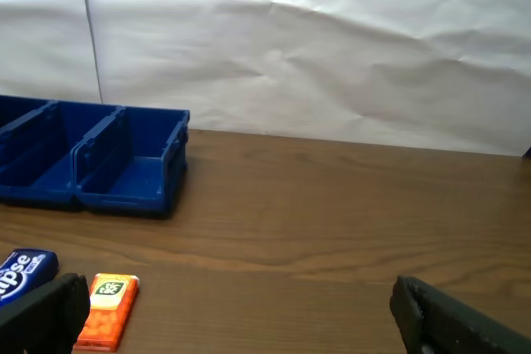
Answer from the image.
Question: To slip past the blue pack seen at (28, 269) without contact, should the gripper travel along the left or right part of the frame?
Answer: Right

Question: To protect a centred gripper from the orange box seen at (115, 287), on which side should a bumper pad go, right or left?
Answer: Left

